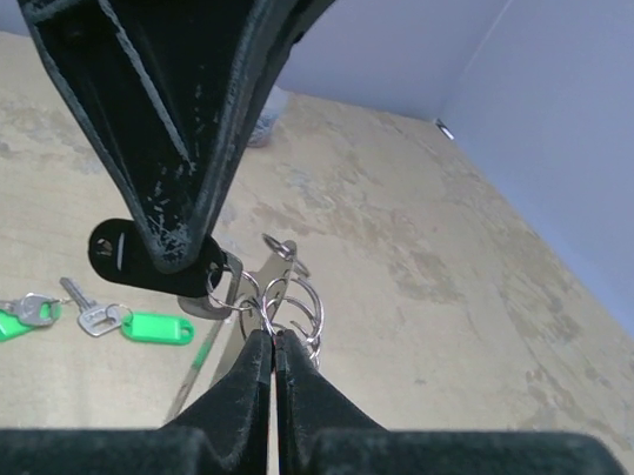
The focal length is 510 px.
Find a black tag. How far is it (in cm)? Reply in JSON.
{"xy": [121, 263], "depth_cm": 16.7}
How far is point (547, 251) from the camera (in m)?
0.645
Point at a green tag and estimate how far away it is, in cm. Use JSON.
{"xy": [157, 328], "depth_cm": 33.6}
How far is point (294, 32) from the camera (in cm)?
15.2
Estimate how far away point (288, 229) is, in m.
0.476
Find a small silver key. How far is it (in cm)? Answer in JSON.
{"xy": [98, 319], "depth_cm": 32.7}
